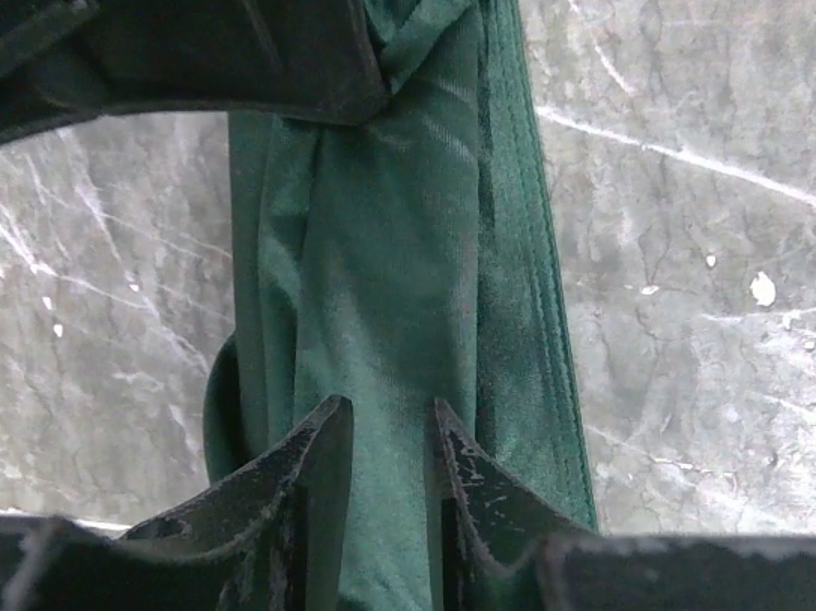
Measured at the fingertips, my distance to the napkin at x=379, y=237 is 0.060 m.
